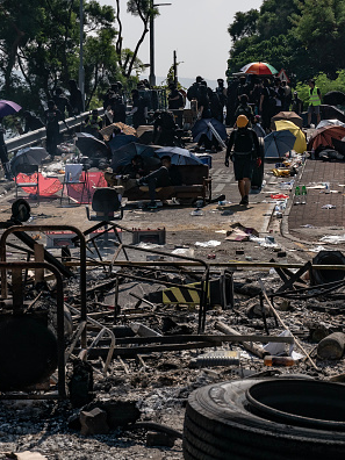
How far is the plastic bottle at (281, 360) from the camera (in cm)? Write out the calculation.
Opposite edges: (263, 360), (295, 361)
True span ≈ 26.0 cm
Span in pixels = √((295 - 263)² + (361 - 360)²) = 32 px
Focal length ≈ 960 px
Depth = focal length · true span / span in pixels = 960 · 26.0 / 32 = 780.0 cm
